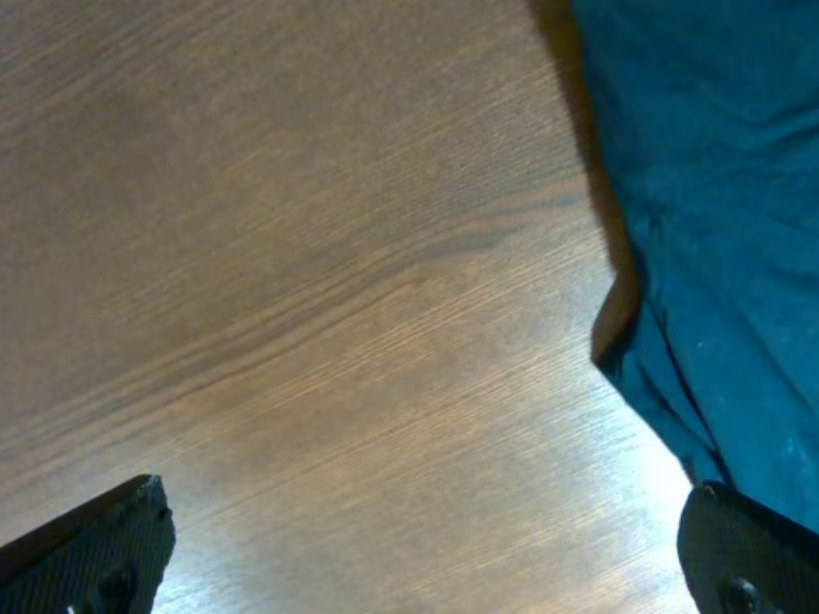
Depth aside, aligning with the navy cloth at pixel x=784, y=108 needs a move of 17 centimeters right and 5 centimeters up.
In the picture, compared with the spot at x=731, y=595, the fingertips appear higher.
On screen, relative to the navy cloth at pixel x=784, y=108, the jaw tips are lower.
